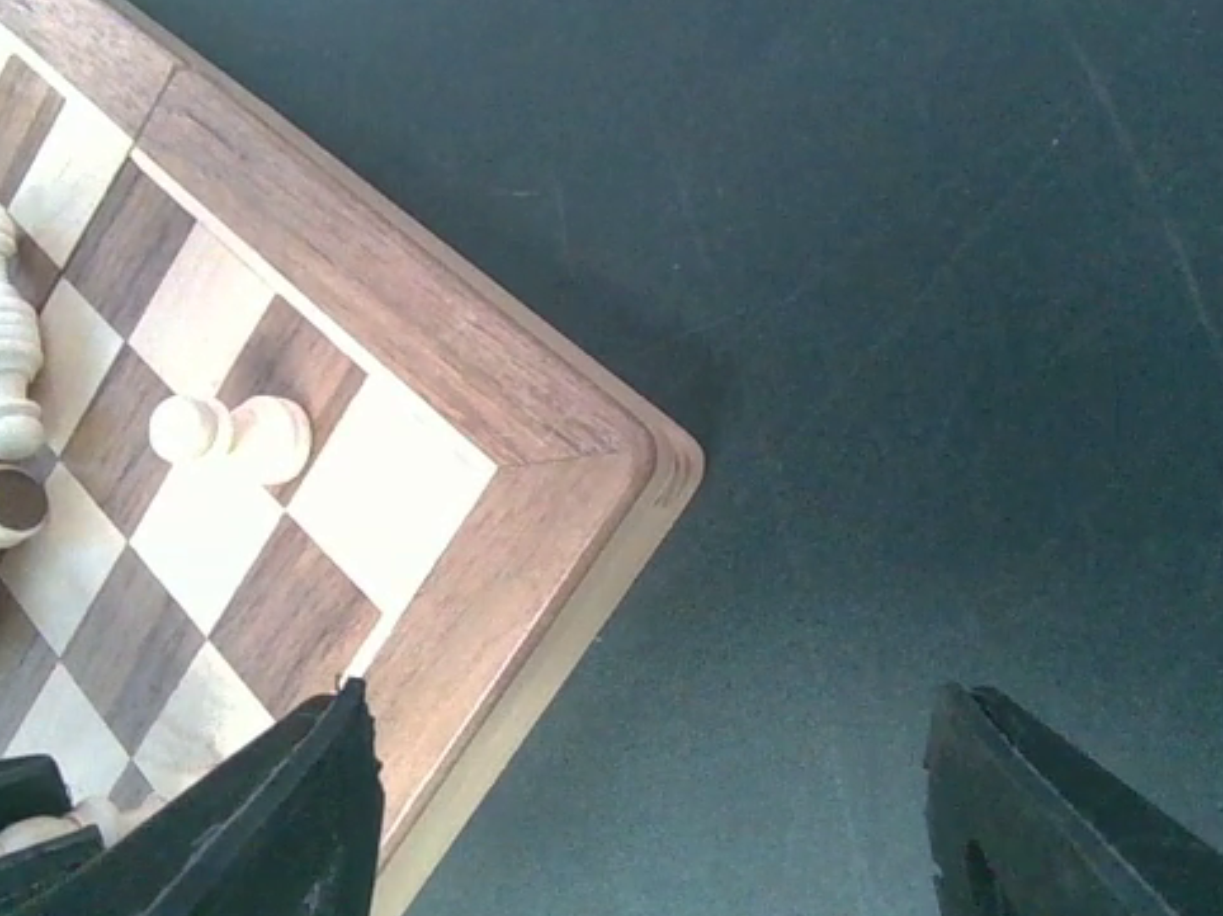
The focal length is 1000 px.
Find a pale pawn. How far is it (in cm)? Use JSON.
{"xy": [265, 440], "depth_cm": 17.6}
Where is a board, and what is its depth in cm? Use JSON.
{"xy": [485, 496], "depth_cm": 16.7}
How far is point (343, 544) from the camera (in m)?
0.18
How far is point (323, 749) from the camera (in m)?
0.08
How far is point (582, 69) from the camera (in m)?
0.20
